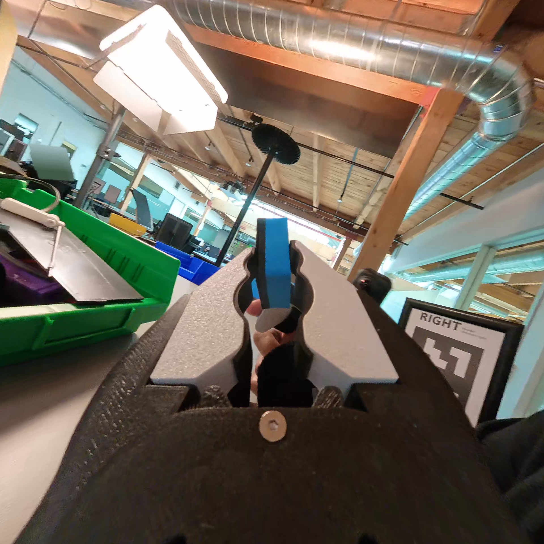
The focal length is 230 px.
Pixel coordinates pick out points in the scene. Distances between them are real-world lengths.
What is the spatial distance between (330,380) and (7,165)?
2.55 metres

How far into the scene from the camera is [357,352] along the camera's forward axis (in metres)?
0.07

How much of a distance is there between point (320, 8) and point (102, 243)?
7.379 feet

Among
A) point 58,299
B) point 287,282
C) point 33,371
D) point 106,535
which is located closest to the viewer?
point 106,535

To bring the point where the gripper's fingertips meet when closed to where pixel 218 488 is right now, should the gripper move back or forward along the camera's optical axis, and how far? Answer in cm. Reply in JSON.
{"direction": "back", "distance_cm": 11.0}

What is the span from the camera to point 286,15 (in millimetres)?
1616

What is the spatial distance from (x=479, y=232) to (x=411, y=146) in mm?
1816

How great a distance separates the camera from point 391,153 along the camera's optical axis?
2.00 metres

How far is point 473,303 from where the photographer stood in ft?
13.32

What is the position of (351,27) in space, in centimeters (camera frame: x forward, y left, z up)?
(151.0, -52.4, 161.7)

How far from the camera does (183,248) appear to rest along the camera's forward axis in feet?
8.70

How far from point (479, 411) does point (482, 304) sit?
4.84m

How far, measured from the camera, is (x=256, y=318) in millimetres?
652

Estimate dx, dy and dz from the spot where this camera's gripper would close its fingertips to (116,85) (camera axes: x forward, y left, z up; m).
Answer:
(0.470, 0.423, 0.492)

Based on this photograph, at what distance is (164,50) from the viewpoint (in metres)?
0.46

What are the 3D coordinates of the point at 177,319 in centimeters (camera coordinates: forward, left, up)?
(8.3, 3.4, -1.7)

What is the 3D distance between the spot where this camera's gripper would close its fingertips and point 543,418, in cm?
42.9

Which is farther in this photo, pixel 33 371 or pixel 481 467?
pixel 33 371

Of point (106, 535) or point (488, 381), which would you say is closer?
point (106, 535)

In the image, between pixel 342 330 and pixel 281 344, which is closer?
pixel 342 330

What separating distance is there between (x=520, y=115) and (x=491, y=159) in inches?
66.92

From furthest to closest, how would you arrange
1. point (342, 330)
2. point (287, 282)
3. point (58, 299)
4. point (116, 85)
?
point (116, 85), point (58, 299), point (287, 282), point (342, 330)

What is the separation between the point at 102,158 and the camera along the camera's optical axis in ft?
2.23

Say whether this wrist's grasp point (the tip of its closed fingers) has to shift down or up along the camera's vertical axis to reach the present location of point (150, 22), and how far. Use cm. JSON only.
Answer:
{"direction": "up", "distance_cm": 48.4}

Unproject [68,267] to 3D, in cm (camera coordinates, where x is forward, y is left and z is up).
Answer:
(21.1, 18.8, 0.5)

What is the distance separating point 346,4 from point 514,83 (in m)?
1.51

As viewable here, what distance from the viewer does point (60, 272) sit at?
7.72 inches
